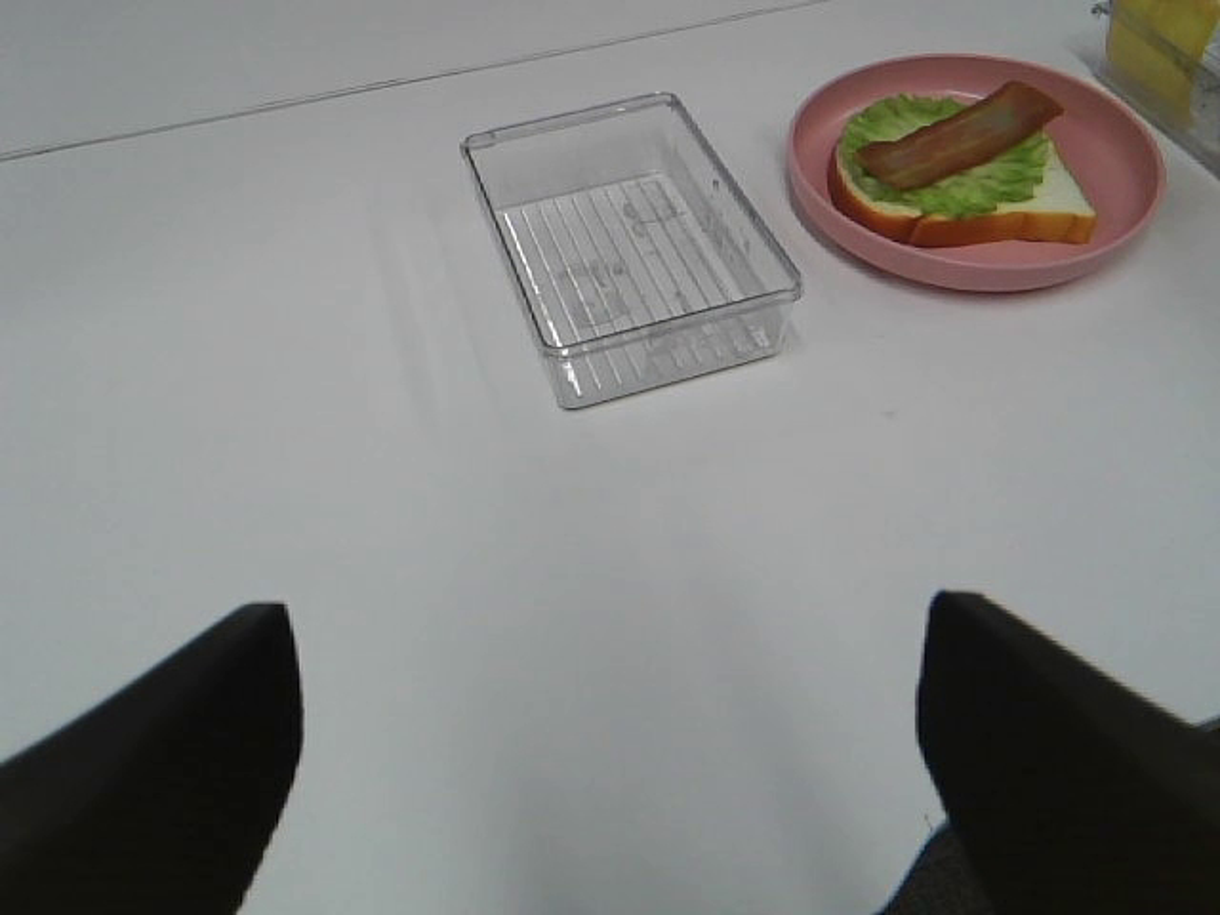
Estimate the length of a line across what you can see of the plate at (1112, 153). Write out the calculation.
True size: about 20.3 cm
Opposite edges: (790, 173), (1163, 173)
Apparent size = 1163 - 790 = 373 px
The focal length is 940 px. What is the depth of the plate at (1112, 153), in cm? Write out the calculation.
Distance = focal length * true size / apparent size = 940 * 20.3 / 373 = 51.2 cm
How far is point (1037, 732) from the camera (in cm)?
9.3
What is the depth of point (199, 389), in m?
0.491
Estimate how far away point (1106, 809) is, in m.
0.082
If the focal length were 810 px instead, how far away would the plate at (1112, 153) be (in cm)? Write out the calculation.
Distance = focal length * true size / apparent size = 810 * 20.3 / 373 = 44.1 cm
